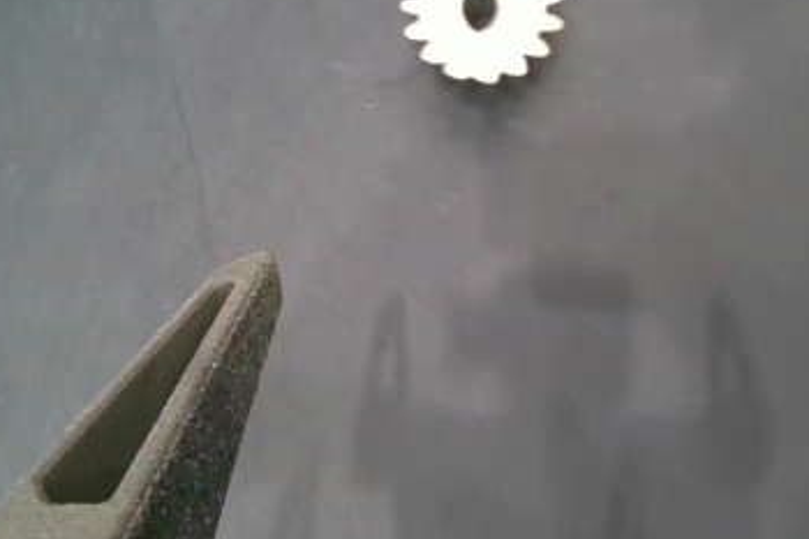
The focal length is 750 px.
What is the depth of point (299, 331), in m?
0.251
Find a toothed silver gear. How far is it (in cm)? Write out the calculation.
Location: (481, 54)
Edge pixels: (408, 13), (560, 2)
Size in the image = √((560 − 408)² + (13 − 2)²) = 152 px
Physical size ≈ 4.5 cm
Depth = focal length × physical size ÷ size in the image = 750 × 4.5 ÷ 152 = 22.2 cm
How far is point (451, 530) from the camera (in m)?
0.250
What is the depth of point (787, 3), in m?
0.237
